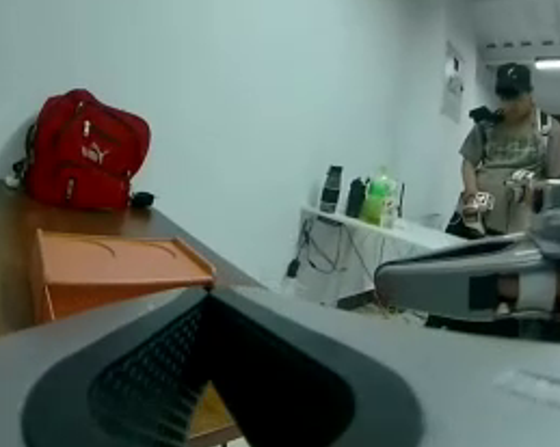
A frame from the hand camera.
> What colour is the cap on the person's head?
The cap is black.
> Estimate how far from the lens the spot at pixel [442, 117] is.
235 cm
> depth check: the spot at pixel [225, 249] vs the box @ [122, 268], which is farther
the spot at pixel [225, 249]
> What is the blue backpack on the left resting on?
The backpack is red, not blue; it's on a wooden surface.
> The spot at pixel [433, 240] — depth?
148 cm
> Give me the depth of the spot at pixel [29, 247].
49 cm
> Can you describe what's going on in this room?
A backpack and an orange box-like object sit on a wooden surface on the left, with parts of a gripper in the foreground. Farther back, several bottles stand on a white table against the wall. A person wearing a cap stands on the right, holding something in each hand.
